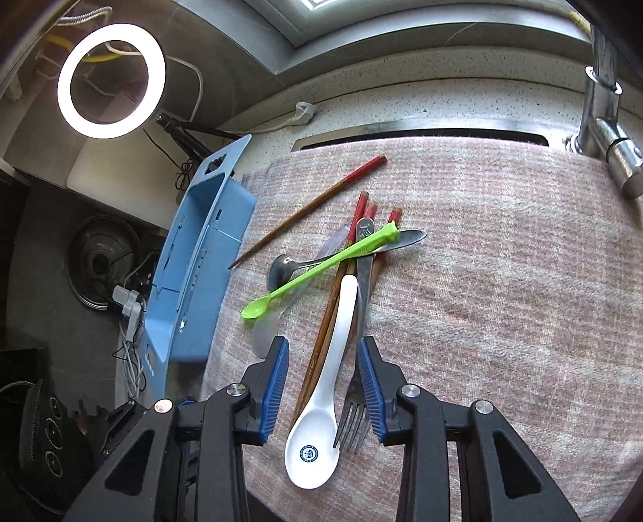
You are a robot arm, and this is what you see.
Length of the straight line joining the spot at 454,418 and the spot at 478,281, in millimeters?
Roughly 100 millimeters.
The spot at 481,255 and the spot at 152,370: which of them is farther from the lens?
That would be the spot at 152,370.
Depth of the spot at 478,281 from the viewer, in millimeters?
136 millimeters, roughly.
